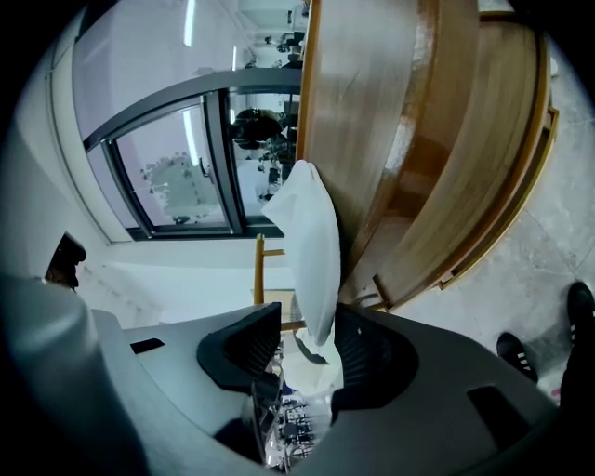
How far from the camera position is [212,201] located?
0.82m

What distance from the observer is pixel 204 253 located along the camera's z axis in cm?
85.3

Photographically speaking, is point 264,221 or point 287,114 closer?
point 287,114

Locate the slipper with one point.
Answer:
(311, 232)

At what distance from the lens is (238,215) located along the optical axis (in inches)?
35.18

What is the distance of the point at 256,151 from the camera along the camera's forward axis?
723 mm

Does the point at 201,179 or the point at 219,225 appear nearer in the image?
the point at 201,179

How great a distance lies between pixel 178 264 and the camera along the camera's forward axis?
0.77 meters

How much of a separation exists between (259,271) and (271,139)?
717 millimetres

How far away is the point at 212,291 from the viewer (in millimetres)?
1029

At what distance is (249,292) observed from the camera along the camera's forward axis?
1091mm

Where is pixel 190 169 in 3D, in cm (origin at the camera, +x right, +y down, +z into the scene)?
(-66.0, -39.7, 64.2)

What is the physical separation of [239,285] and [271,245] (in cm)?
41.4

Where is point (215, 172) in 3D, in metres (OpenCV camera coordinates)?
(-0.479, -0.355, 0.652)

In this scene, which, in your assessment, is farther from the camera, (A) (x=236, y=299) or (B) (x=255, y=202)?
(A) (x=236, y=299)

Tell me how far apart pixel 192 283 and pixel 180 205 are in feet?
1.95

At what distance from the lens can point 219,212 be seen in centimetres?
88.7

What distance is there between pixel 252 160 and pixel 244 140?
12.7cm
